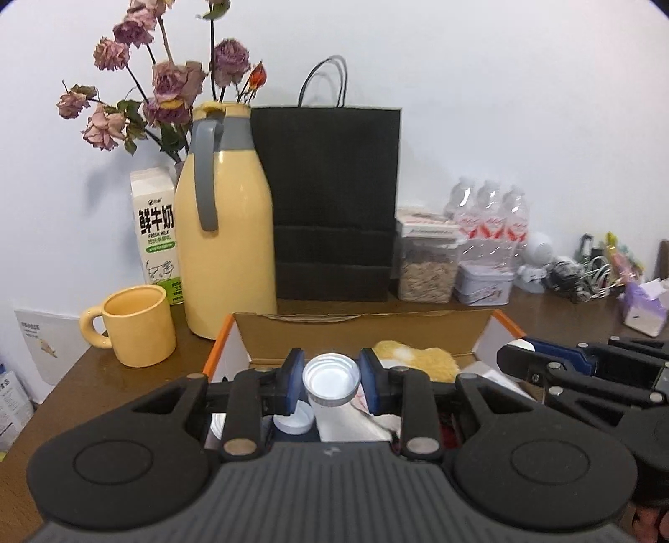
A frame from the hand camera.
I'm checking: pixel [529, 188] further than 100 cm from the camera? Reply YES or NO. NO
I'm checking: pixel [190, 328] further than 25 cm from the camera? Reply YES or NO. YES
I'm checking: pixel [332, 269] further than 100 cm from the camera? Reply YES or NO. NO
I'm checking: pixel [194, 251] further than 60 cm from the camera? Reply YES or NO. NO
